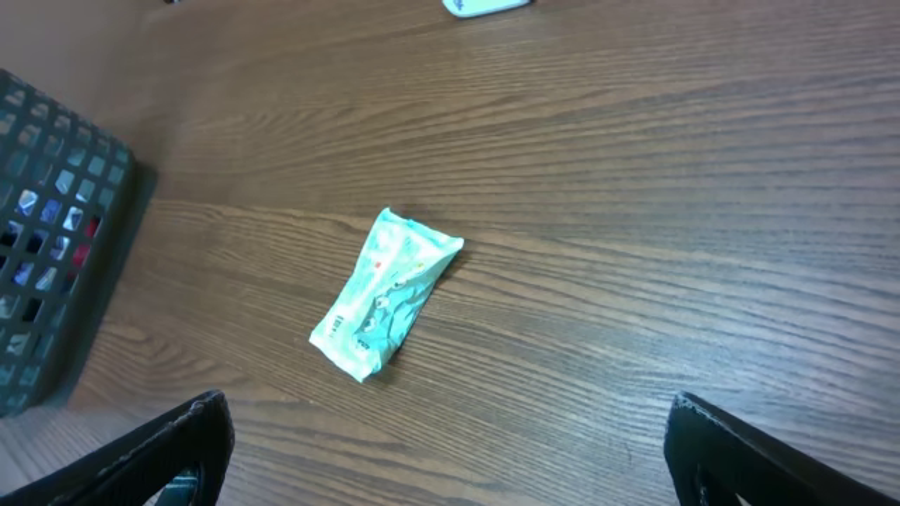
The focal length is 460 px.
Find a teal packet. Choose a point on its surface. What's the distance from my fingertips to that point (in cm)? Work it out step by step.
Where the fingertips would meet: pixel (444, 418), depth: about 9.5 cm
Teal packet: pixel (408, 253), depth: about 33.3 cm
Forward = object depth - fingertip depth = 33.3 - 9.5 = 23.8 cm
Right of the fingertips: about -2.7 cm
Down from the fingertips: about -3.3 cm
Distance = sqrt(forward^2 + right^2 + down^2) = sqrt(23.8^2 + (-2.7)^2 + (-3.3)^2) = 24.2 cm
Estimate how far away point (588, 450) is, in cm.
26.3
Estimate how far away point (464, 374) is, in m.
0.32
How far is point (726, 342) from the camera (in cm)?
24.8
